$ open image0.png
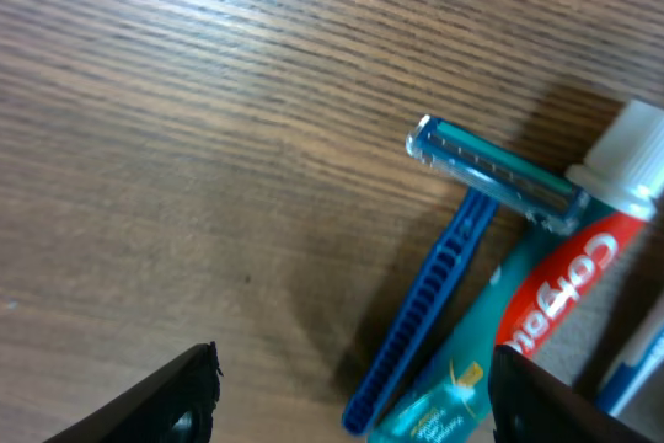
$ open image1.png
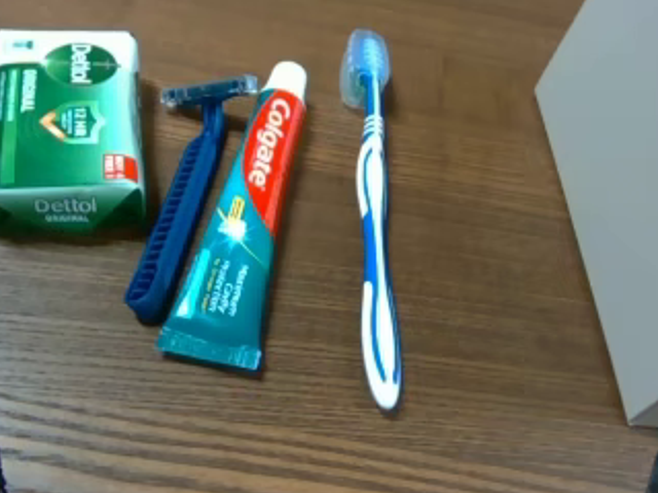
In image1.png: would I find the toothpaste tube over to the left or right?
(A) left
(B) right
A
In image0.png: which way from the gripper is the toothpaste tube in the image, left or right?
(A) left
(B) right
B
